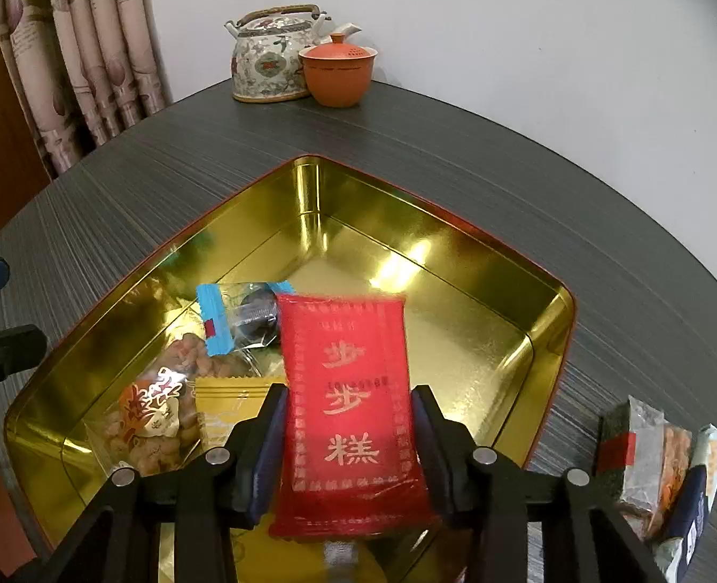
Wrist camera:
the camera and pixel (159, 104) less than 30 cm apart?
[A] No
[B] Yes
A
